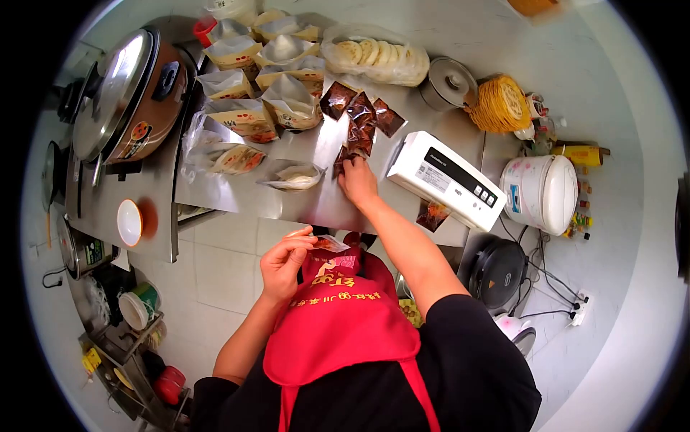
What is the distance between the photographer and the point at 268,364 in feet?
0.76

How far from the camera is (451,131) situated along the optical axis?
0.70 meters

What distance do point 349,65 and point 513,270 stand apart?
901 millimetres

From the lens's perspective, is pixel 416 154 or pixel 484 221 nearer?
pixel 416 154

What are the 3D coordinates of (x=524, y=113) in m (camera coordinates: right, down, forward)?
(0.535, -0.367, 0.483)

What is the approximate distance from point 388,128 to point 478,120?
307mm

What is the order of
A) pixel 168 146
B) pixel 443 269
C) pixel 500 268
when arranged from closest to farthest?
1. pixel 443 269
2. pixel 168 146
3. pixel 500 268

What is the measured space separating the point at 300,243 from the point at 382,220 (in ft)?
0.64

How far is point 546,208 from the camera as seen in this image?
48.5cm

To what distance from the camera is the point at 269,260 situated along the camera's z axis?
0.33 m

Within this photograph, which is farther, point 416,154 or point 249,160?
point 416,154

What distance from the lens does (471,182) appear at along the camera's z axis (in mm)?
565

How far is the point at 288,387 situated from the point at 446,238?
75.9 cm

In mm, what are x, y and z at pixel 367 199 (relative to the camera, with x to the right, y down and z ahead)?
(24, -65, 502)

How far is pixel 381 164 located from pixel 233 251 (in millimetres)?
1173

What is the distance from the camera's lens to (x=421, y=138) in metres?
0.51

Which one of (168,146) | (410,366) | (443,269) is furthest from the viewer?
(168,146)

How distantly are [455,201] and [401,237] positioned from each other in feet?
0.89

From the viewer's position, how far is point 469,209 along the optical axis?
60.3 centimetres

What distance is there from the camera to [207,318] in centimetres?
147.3

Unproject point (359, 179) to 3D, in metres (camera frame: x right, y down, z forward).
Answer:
(0.006, -0.112, 0.510)

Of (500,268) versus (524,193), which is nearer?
(524,193)

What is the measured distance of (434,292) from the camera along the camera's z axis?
31.0 centimetres
